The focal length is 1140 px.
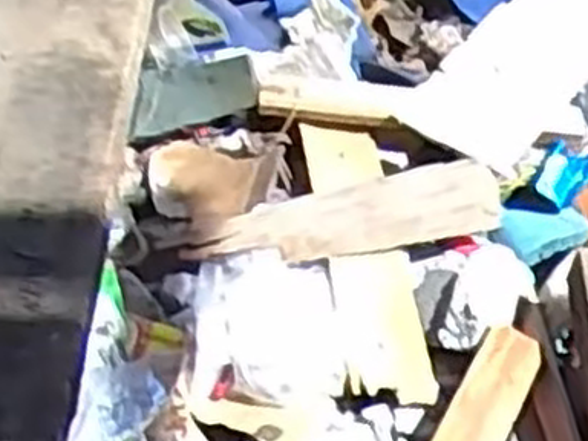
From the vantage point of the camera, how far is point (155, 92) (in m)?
1.244

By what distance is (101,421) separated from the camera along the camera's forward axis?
101.1 cm

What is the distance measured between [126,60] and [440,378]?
0.502 metres

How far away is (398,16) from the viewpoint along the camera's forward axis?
4.464ft

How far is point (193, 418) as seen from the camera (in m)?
1.067

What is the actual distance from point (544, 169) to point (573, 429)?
29.4 cm

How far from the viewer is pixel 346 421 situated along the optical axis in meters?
1.045

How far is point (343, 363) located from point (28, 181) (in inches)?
19.88

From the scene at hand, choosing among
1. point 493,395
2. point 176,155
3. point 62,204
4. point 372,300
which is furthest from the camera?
point 176,155

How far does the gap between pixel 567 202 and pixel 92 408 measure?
512 mm

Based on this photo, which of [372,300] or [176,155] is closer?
[372,300]

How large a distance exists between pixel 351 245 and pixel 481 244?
129 millimetres

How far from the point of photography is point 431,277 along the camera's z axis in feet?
3.627

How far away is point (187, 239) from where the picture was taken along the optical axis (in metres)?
1.163

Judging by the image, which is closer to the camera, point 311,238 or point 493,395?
point 493,395

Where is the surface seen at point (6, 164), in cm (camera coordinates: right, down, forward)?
(-16.0, -3.1, 64.1)

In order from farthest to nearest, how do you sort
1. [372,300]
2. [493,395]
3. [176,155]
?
[176,155] → [372,300] → [493,395]

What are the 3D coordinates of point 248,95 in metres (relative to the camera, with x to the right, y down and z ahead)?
(-0.050, -0.139, 1.268)

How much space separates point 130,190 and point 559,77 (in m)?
0.489

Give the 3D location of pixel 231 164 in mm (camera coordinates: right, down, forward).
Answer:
(-66, -60, 1223)

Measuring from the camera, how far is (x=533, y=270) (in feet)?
3.636

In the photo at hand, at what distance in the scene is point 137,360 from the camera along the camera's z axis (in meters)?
1.041

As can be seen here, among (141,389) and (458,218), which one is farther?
(458,218)
